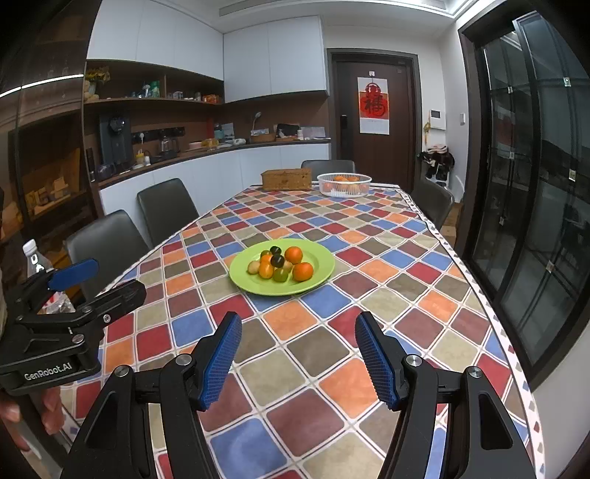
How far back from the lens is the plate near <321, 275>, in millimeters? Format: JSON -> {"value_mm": 433}
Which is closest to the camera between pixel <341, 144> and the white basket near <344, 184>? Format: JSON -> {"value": "white basket near <344, 184>"}
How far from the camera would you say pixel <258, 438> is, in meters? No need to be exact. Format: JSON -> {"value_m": 0.19}
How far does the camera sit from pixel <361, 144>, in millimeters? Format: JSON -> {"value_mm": 2253}
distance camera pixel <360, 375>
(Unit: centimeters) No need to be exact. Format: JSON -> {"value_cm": 26}
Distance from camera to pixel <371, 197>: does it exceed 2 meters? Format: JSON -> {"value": false}
